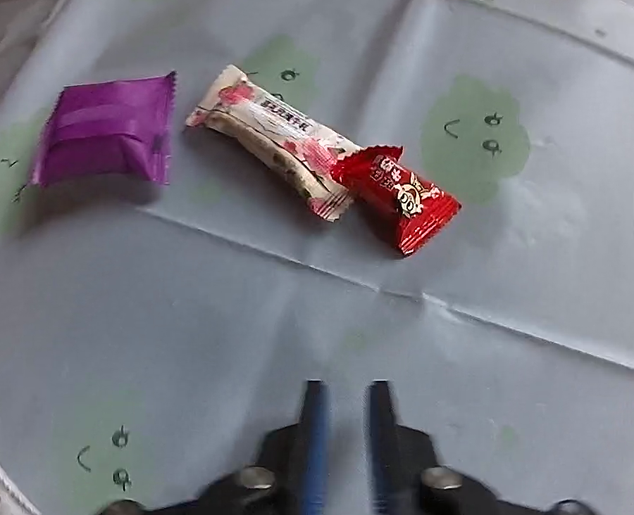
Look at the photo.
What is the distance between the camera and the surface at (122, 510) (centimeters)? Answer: 6.7 centimeters
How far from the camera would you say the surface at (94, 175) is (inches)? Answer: 6.9 inches
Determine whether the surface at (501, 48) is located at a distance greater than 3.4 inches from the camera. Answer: yes
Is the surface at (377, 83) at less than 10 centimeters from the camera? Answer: no
